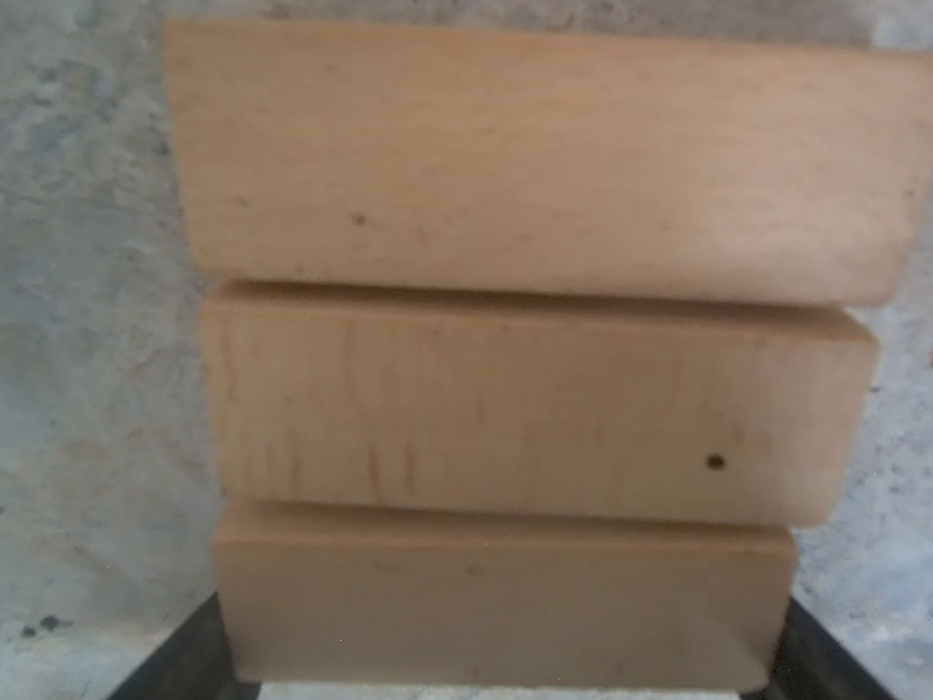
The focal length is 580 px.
For the TCP to aim directly at the plain tan wooden bar at 354,592, the required in-plane correction is 2 cm left and 2 cm up.
